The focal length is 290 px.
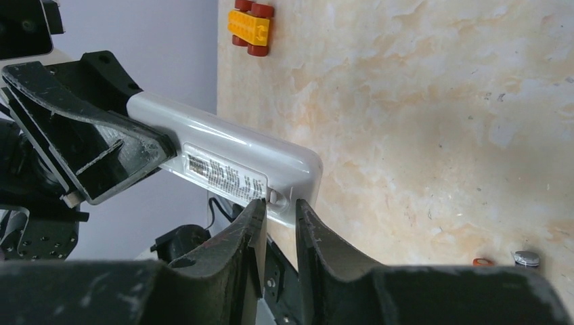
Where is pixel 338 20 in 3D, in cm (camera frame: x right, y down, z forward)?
(4.7, -13.2, 26.7)

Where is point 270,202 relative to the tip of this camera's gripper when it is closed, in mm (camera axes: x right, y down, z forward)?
(-5, 0, 6)

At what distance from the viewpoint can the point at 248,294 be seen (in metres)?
0.081

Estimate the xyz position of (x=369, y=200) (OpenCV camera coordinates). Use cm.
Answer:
(7.3, 3.1, 25.7)

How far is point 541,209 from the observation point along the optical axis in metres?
0.148

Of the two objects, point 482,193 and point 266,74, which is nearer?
point 482,193

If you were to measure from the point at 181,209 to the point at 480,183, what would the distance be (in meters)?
0.701

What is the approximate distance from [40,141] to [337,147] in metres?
0.235

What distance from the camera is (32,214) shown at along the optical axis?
26.1cm

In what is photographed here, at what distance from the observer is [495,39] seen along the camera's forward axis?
158 mm

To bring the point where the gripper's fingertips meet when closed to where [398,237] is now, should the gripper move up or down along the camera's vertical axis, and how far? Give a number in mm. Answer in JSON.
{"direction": "down", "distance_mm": 38}

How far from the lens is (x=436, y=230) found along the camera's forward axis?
20.3 cm

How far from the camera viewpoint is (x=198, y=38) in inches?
24.04

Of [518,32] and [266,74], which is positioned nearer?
[518,32]

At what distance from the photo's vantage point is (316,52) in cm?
30.1

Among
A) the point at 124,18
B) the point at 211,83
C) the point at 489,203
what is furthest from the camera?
the point at 211,83

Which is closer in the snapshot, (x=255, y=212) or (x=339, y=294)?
(x=339, y=294)

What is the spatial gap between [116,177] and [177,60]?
488 mm

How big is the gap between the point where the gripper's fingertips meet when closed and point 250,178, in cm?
2.1

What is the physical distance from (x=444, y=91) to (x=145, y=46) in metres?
0.572

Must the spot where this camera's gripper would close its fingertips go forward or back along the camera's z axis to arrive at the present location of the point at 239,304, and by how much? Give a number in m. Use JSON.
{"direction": "back", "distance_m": 0.083}

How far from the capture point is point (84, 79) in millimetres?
213

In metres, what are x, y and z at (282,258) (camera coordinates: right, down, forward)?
(-0.007, 0.135, 0.419)

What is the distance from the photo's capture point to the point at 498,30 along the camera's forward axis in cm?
15.7

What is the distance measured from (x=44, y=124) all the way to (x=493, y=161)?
0.903 feet

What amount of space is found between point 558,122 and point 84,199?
0.920ft

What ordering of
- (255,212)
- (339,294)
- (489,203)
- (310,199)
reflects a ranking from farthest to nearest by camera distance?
(489,203), (310,199), (255,212), (339,294)
